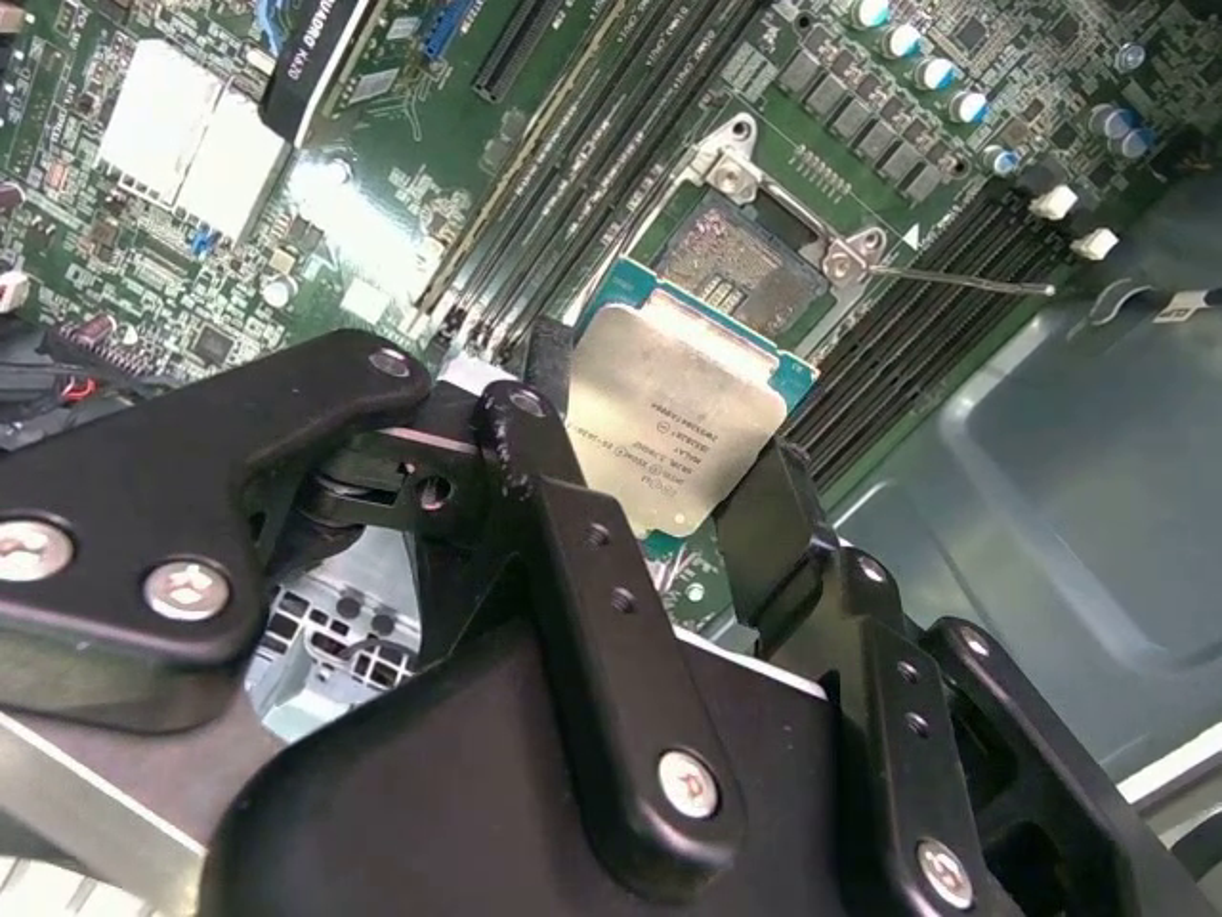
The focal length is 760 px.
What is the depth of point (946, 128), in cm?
22.7
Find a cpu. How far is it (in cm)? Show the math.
Pixel: (673, 430)
Edge pixels: (571, 356), (751, 465)
Size in pixels = sqrt((751 - 571)^2 + (465 - 356)^2) = 210 px
Actual size: about 4.2 cm
Distance from the camera = focal length * actual size / size in pixels = 760 * 4.2 / 210 = 15.2 cm
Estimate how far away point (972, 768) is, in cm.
10.3
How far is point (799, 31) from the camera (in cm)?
21.5
